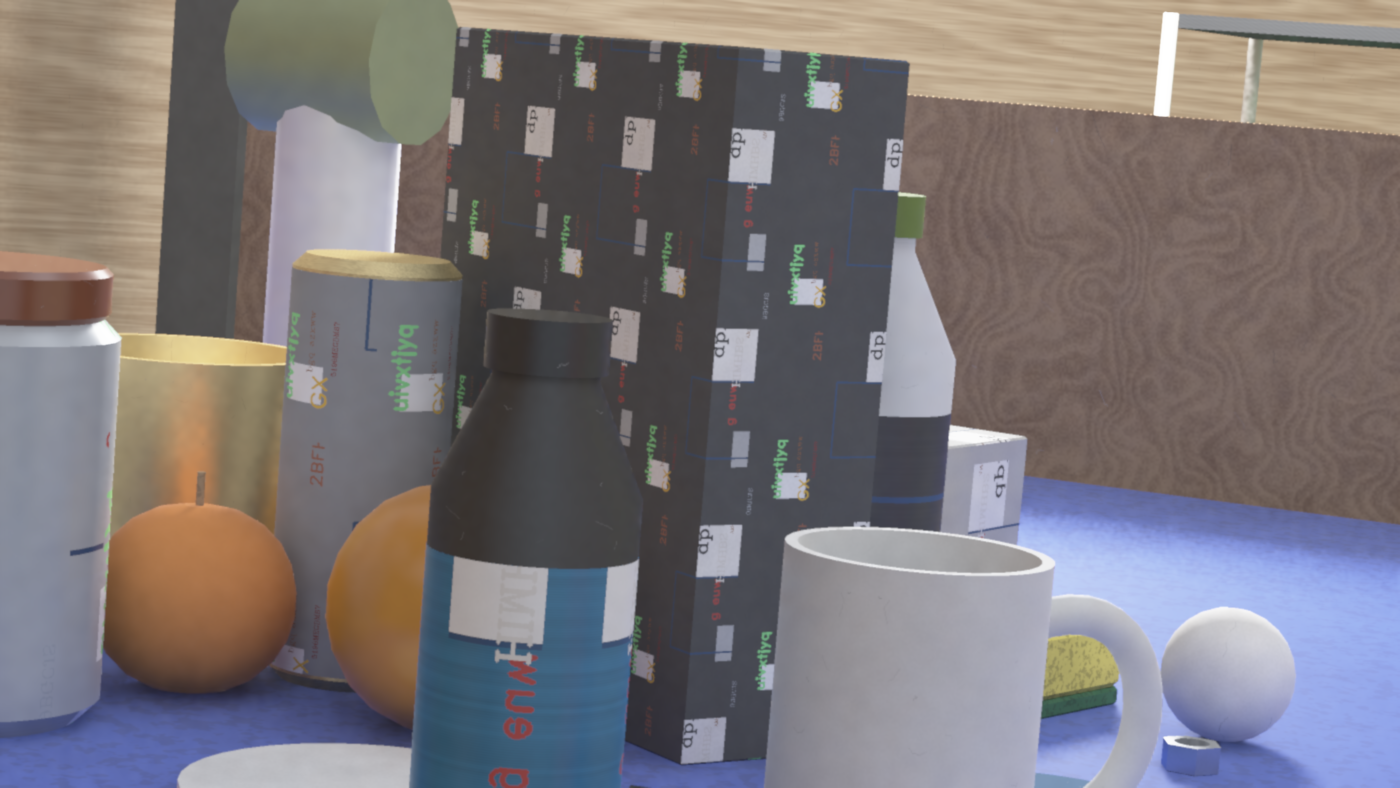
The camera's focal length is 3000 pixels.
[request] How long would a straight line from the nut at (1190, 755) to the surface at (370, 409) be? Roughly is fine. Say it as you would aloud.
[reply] Twenty-seven centimetres.
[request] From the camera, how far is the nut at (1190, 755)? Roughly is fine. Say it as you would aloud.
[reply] Ninety-one centimetres.
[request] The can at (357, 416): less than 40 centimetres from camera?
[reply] No.
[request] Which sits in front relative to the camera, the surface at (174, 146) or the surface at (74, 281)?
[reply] The surface at (74, 281).
